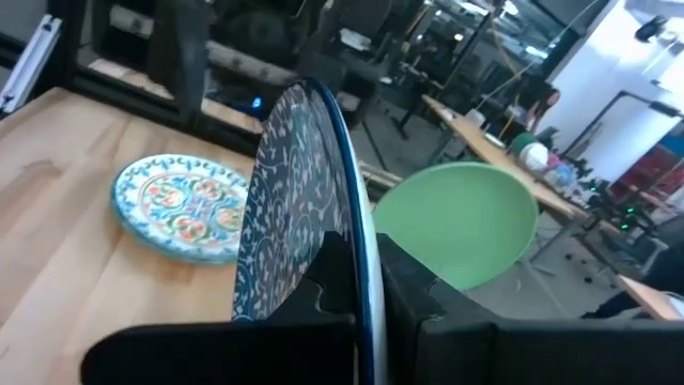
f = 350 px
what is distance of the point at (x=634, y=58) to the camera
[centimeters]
About 377.7 cm
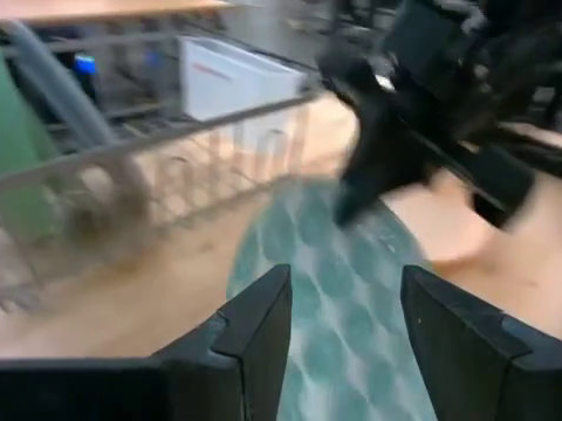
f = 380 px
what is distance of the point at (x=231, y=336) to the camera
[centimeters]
About 6.5 cm
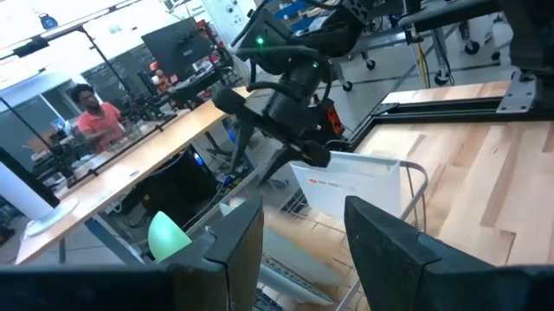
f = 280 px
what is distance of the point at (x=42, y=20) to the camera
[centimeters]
About 281.7 cm
